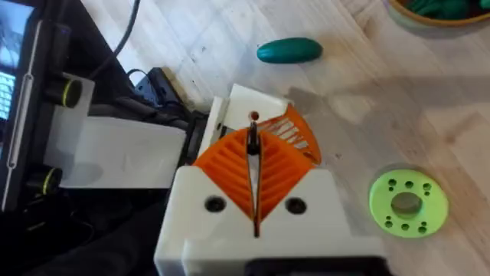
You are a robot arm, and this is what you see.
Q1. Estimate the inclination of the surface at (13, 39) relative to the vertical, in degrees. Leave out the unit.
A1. 86

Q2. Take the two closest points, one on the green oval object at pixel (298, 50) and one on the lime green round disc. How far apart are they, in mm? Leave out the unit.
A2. 176

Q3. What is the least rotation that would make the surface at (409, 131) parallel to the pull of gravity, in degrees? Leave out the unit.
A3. 90

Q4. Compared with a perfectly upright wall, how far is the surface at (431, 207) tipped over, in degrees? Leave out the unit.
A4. 87

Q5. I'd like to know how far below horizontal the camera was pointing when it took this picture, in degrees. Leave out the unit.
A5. 65

